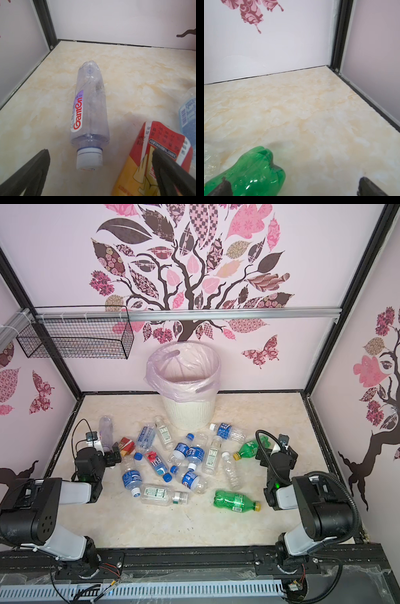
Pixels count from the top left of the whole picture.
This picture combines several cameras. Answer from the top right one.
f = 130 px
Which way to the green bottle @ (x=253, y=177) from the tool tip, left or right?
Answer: Left
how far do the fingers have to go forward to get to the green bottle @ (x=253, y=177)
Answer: 36 millimeters
